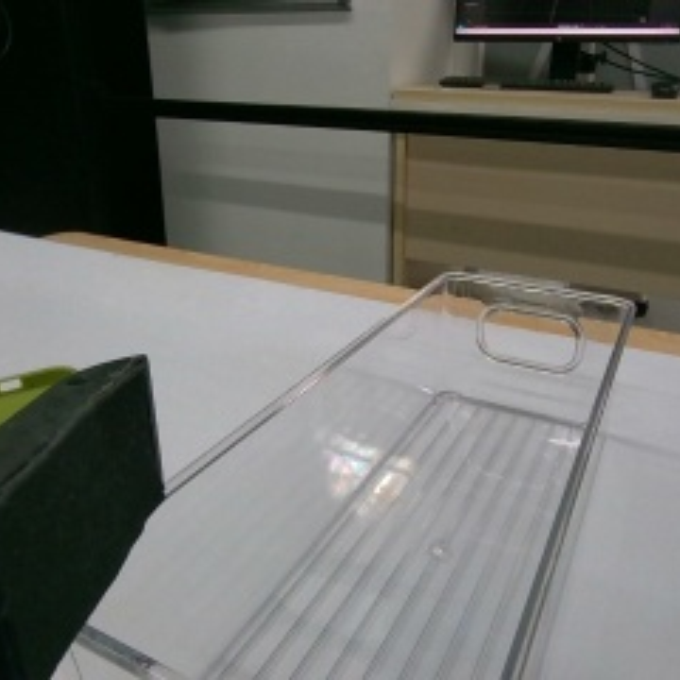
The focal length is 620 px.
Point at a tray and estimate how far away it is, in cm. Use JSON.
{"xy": [344, 556], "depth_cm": 23.5}
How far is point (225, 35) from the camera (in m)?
1.557
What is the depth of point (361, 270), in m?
1.694
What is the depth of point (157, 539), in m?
0.164
